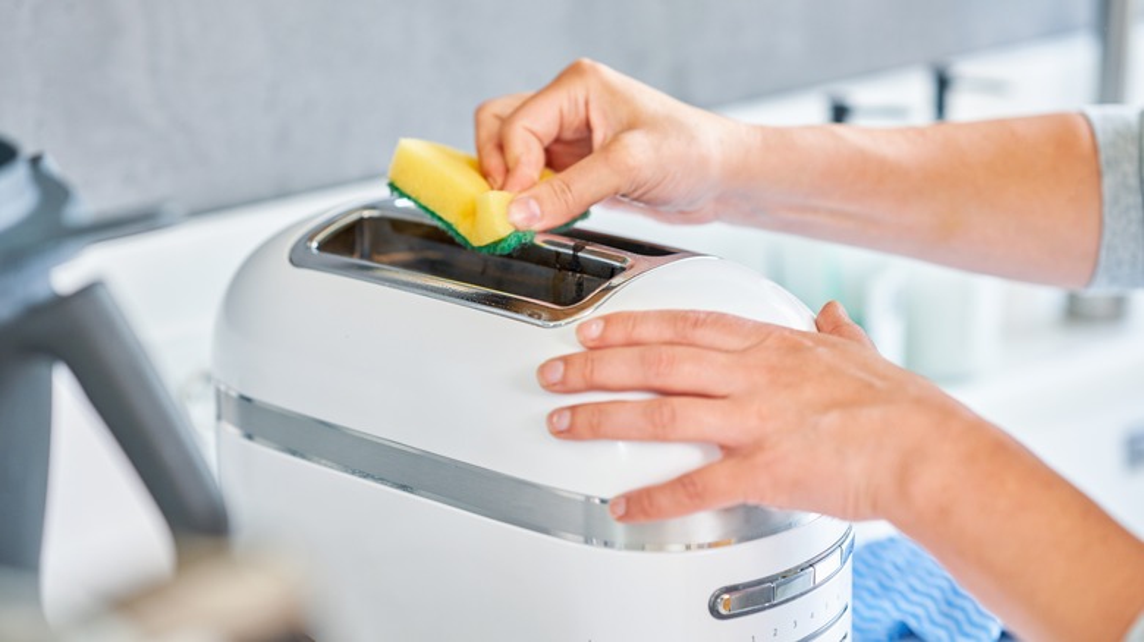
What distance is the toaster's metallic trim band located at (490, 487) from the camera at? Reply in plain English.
The depth of the toaster's metallic trim band located at (490, 487) is 85.7 cm.
